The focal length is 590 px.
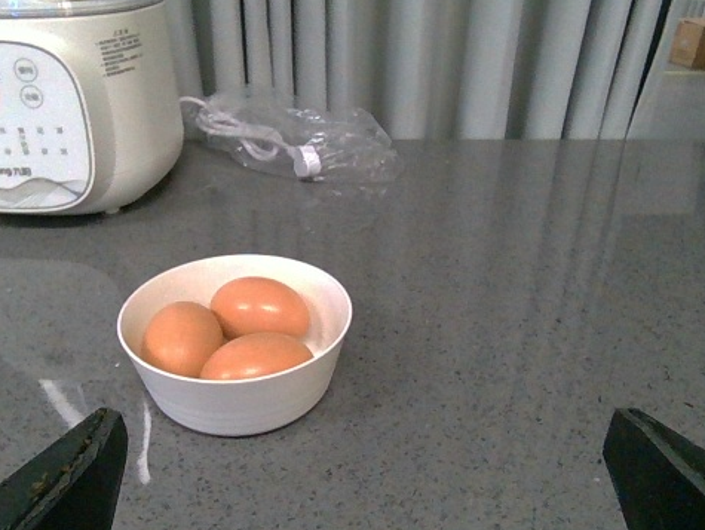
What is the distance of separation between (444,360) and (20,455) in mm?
226

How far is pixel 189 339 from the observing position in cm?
28.1

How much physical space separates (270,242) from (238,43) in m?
0.31

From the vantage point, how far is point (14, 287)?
1.310ft

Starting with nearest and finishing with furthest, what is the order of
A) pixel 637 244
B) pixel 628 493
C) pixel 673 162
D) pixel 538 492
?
pixel 628 493
pixel 538 492
pixel 637 244
pixel 673 162

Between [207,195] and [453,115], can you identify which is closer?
[207,195]

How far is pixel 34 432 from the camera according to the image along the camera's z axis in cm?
27.6

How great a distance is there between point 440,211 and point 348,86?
9.66 inches

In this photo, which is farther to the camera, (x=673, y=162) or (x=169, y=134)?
(x=673, y=162)

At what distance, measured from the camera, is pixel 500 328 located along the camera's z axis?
0.37 metres

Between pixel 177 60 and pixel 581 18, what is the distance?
0.45m

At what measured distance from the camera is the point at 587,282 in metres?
0.42

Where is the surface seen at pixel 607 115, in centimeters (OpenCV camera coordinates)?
(31.1, -18.3, 75.3)

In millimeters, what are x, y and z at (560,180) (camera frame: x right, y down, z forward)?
(206, -84, 609)

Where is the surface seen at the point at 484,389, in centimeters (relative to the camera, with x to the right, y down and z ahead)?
(7.0, 6.7, 31.9)

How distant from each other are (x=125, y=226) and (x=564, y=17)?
0.53 meters

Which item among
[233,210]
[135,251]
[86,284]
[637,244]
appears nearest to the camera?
[86,284]

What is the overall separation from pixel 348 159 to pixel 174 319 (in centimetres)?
34.2

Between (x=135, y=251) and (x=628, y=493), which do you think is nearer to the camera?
(x=628, y=493)

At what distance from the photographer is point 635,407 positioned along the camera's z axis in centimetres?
31.0

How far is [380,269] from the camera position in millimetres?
437

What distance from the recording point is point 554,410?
1.002 ft

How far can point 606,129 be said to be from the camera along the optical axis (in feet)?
2.50
